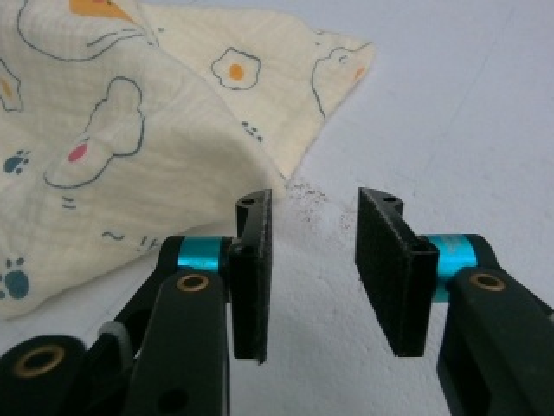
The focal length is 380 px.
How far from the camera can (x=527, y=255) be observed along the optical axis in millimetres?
161

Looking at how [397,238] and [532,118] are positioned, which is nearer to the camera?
[397,238]

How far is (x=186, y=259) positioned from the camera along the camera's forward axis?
0.082m

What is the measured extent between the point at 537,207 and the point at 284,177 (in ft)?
0.391

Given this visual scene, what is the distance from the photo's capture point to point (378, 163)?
7.46 inches

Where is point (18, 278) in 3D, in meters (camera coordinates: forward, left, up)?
(0.146, 0.102, -0.028)

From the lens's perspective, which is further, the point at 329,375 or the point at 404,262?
the point at 329,375

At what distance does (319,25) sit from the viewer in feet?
0.861

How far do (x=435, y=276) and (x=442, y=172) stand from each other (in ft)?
0.407

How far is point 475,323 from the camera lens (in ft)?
0.202

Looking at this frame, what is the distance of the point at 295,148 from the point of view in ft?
0.633

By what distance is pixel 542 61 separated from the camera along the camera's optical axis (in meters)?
0.241

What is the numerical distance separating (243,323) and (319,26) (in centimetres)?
23.9

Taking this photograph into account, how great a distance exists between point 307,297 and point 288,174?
0.205ft

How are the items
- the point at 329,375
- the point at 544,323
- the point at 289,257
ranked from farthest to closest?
the point at 289,257 > the point at 329,375 > the point at 544,323

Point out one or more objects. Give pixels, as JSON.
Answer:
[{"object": "cloth", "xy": [83, 130]}]

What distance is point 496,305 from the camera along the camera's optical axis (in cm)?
6.4

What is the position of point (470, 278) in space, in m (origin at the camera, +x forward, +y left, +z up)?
(0.072, -0.037, -0.013)
